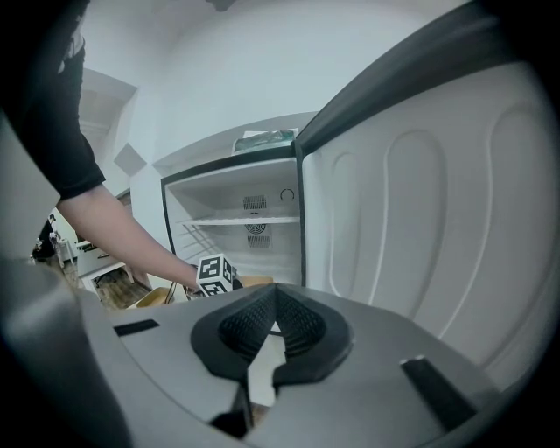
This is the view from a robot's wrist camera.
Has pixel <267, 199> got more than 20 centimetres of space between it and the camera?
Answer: yes
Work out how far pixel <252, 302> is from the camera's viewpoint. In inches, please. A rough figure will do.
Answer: 3 inches
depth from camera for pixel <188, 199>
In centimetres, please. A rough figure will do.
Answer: 38 centimetres
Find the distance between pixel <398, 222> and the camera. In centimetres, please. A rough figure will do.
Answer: 6 centimetres
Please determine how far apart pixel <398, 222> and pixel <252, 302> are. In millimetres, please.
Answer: 102 millimetres
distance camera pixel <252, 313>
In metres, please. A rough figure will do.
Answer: 0.07 metres
